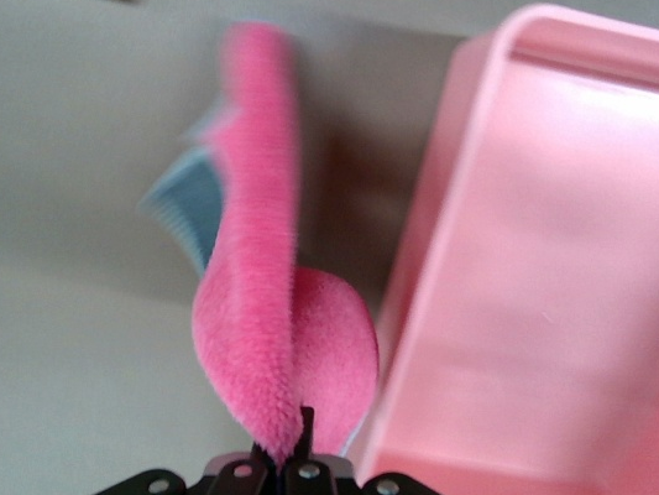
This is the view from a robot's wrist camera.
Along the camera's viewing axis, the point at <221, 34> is 25.8 cm out.
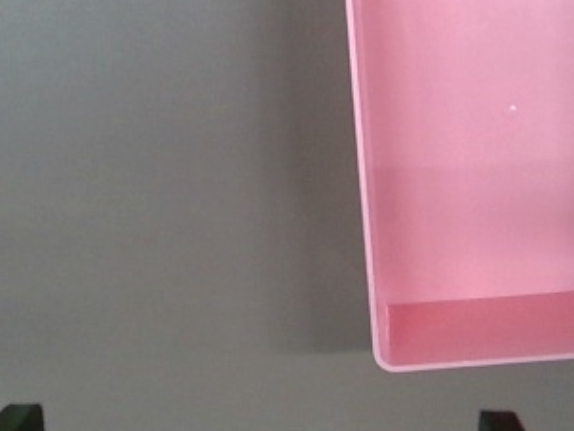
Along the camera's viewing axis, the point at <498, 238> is 57.6 cm out.
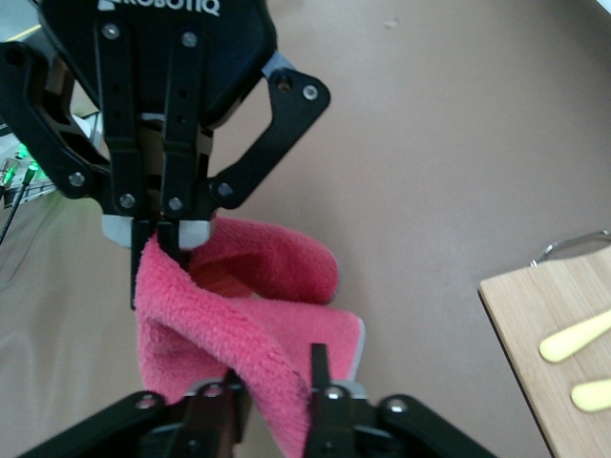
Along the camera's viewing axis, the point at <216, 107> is 12.6 cm out.
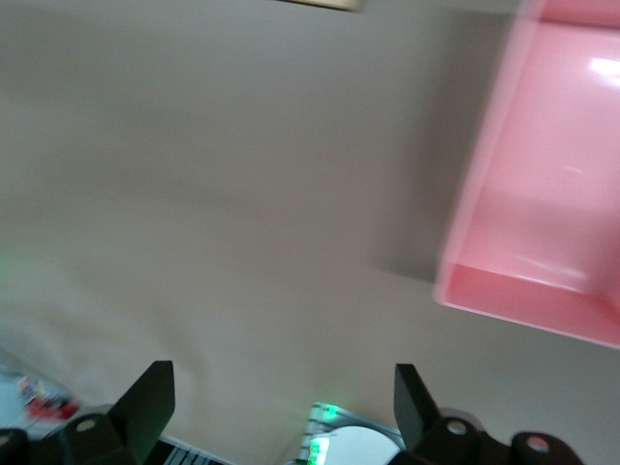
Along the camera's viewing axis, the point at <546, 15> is 38.2 cm out.
